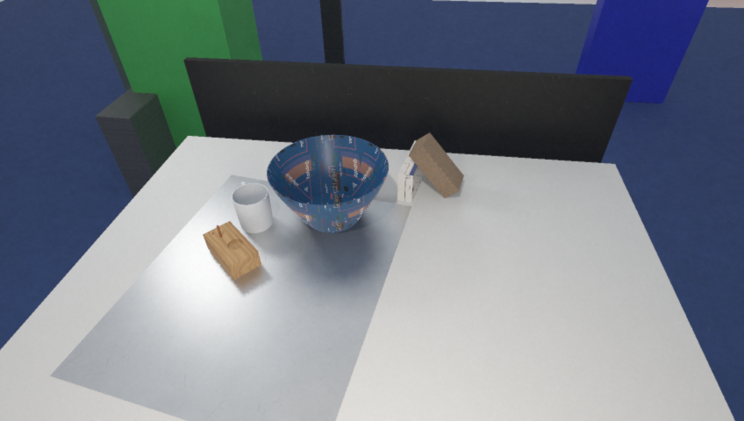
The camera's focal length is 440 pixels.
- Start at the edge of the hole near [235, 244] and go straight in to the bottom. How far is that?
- 5 mm
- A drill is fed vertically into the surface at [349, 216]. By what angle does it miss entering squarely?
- 63°
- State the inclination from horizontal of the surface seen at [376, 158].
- 69°
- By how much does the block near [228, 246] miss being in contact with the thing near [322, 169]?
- 96 mm
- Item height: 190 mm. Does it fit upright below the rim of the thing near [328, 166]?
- no
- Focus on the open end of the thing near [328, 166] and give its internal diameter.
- 231 mm
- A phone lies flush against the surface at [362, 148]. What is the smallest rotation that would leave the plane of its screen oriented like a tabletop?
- 69°
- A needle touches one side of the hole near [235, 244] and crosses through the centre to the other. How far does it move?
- 29 mm
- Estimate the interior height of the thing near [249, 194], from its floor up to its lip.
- 67 mm
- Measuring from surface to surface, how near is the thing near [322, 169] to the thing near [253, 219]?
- 21 mm
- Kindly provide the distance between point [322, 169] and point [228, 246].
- 263 mm
